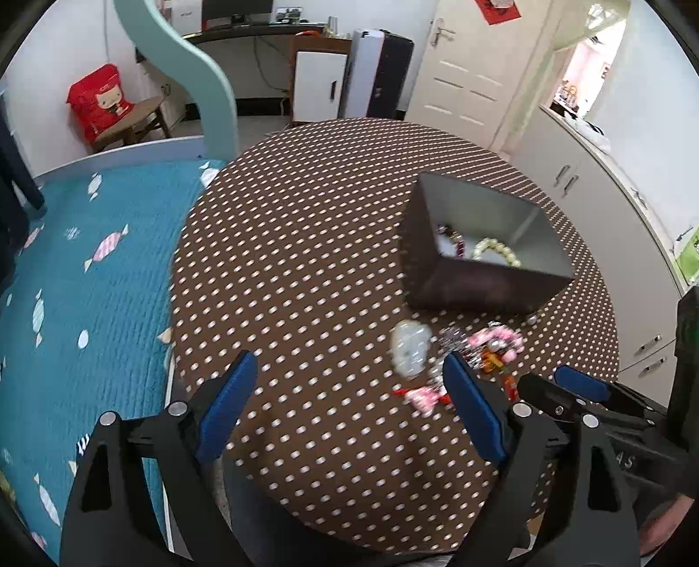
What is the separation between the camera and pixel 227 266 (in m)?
0.206

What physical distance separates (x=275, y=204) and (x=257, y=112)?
83.10 inches

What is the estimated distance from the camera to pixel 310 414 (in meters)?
0.158

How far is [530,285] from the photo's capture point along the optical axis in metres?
0.180

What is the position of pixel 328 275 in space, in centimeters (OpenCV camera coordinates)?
(-1.7, -0.7, 21.7)

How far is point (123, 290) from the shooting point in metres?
0.440

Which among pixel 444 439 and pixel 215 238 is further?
pixel 215 238

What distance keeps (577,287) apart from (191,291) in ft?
1.434

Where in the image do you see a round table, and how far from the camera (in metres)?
[305,245], 0.231 metres

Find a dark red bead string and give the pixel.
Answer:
(458, 242)

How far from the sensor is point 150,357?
0.391m

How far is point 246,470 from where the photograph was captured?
130mm

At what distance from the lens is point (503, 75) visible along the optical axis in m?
1.384

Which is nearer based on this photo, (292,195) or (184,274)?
(184,274)

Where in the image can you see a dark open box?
(482, 284)

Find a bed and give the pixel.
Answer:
[80, 306]

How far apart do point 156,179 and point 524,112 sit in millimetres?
2596

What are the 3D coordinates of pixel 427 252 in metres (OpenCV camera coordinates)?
(0.052, -0.020, 0.174)

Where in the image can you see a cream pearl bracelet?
(495, 253)

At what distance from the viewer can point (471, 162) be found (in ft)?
1.225

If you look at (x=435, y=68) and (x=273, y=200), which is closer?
(x=273, y=200)

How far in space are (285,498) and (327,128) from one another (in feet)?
1.413
